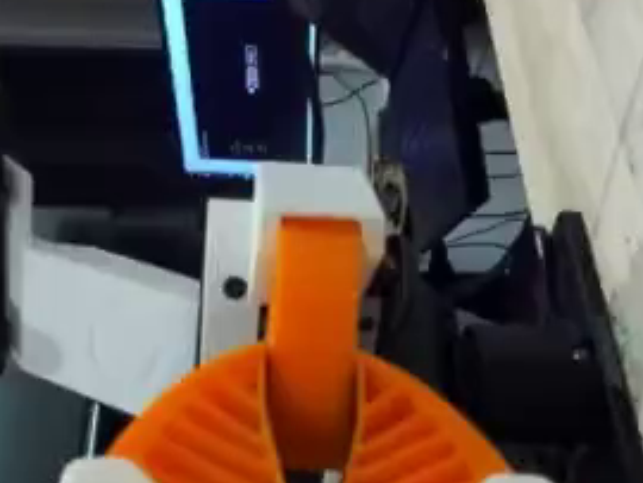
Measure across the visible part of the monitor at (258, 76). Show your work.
Real size ≈ 36.3 cm
Edges: (172, 76), (310, 76)
Size in the image = 310 - 172 = 138 px
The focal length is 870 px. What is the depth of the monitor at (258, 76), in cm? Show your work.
Depth = focal length · real size / size in the image = 870 · 36.3 / 138 = 228.8 cm
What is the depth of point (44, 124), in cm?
360.0
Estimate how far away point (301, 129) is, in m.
2.44
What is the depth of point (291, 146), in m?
2.49
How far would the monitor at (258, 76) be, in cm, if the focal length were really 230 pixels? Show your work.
Depth = focal length · real size / size in the image = 230 · 36.3 / 138 = 60.5 cm
